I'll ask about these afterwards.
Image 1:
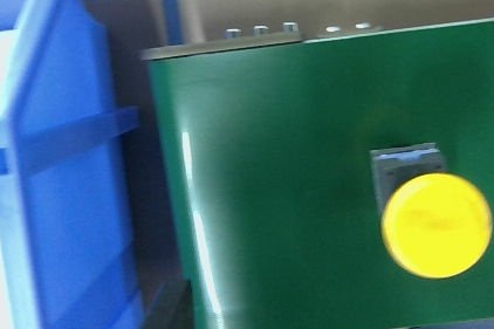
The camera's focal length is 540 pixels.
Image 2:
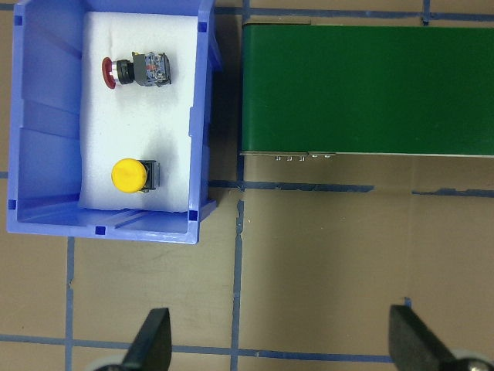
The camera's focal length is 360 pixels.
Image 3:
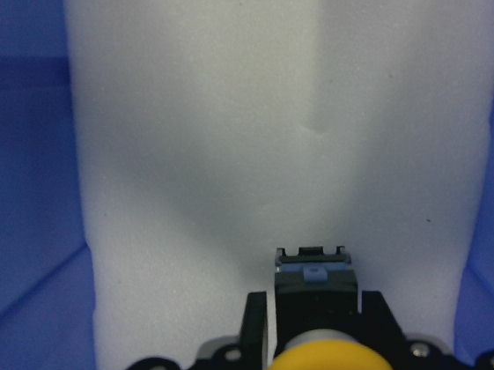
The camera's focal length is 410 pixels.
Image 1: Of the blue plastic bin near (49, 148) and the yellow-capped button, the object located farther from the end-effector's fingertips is the blue plastic bin.
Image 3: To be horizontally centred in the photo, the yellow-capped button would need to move left.
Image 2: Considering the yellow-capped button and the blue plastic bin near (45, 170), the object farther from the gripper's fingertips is the blue plastic bin.
